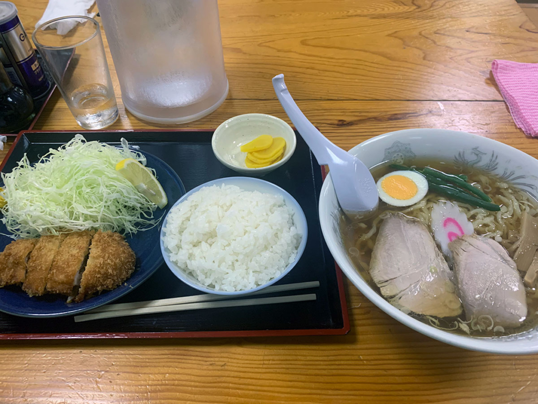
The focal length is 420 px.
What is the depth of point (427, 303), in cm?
28.3
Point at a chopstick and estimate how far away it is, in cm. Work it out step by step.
Position in the image: (197, 307)
Opposite edges: (74, 316), (315, 295)
Size in pixels = sqrt((315 - 74)^2 + (316 - 295)^2) = 242 px
Physical size ≈ 18.6 cm
Distance from the camera = focal length * physical size / size in pixels = 420 * 18.6 / 242 = 32.3 cm
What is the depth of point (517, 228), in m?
0.325
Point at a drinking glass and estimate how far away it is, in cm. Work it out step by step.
Position in the image: (79, 69)
Opposite edges: (58, 19), (104, 127)
Size in pixels = sqrt((104 - 58)^2 + (127 - 19)^2) = 117 px
Physical size ≈ 12.9 cm
Distance from the camera = focal length * physical size / size in pixels = 420 * 12.9 / 117 = 46.3 cm
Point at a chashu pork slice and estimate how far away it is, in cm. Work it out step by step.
Position in the image: (413, 269)
Opposite edges: (383, 221), (444, 316)
Size in pixels = sqrt((444 - 383)^2 + (316 - 221)^2) = 113 px
Physical size ≈ 8.2 cm
Distance from the camera = focal length * physical size / size in pixels = 420 * 8.2 / 113 = 30.5 cm
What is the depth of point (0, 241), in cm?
36.4
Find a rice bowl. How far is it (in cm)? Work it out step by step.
Position in the image: (234, 235)
Opposite edges: (162, 247), (305, 224)
Size in pixels = sqrt((305 - 162)^2 + (247 - 224)^2) = 145 px
Physical size ≈ 12.1 cm
Distance from the camera = focal length * physical size / size in pixels = 420 * 12.1 / 145 = 35.0 cm
